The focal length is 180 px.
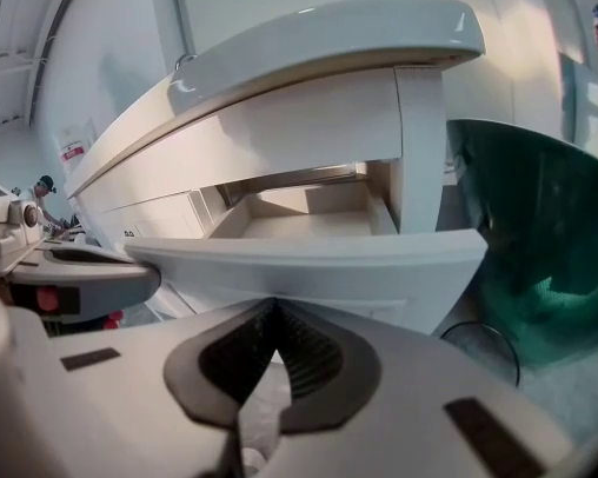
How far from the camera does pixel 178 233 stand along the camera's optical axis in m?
0.298

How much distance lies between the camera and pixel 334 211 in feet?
1.070

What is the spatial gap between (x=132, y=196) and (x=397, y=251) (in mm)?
443

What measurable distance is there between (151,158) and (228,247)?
25.3 centimetres

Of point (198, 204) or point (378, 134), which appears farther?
point (198, 204)

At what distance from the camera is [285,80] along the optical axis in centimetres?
12.4

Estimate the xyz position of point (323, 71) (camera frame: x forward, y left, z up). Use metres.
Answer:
(0.114, -0.024, 0.144)

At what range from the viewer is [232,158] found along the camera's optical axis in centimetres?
19.2

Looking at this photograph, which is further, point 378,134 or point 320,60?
point 378,134

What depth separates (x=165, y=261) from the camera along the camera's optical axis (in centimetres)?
11.9

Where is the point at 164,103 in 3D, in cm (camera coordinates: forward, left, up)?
(12.4, 14.3, 14.2)

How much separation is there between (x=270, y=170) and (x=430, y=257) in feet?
0.578

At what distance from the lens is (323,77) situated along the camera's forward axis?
0.126 meters

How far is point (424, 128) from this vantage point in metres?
0.137

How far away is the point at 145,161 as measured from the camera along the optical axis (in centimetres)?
21.6

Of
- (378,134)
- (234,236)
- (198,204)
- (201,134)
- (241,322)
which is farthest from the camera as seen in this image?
(234,236)

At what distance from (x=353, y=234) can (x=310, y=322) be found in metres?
0.213

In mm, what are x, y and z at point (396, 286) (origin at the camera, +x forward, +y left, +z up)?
(89, -52, -26)

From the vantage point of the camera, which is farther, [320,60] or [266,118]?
[266,118]

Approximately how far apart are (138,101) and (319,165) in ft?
0.777

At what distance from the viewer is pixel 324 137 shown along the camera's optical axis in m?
0.162

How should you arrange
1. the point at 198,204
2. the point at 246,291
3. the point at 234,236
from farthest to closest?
the point at 234,236 > the point at 198,204 > the point at 246,291

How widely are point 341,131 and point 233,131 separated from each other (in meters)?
0.121
